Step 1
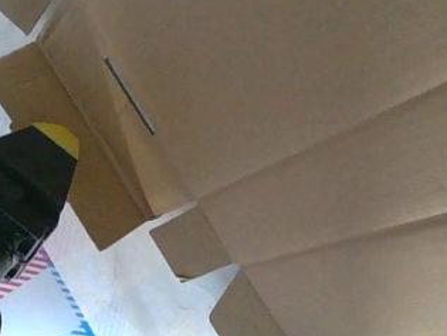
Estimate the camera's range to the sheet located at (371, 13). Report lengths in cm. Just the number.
22.1
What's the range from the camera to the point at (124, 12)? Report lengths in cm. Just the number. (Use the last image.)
32.6
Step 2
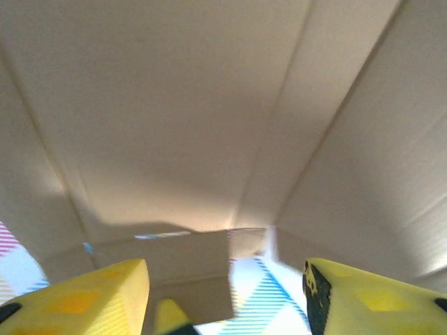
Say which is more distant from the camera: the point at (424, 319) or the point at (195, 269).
point at (195, 269)
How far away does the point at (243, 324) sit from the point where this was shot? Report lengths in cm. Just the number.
66.3
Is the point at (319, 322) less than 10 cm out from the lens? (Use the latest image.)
yes
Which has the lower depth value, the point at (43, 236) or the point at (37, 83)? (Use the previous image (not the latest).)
point at (43, 236)
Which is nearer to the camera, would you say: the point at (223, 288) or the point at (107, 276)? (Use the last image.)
point at (107, 276)
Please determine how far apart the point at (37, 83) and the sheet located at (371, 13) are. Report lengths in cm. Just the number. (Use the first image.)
26.1
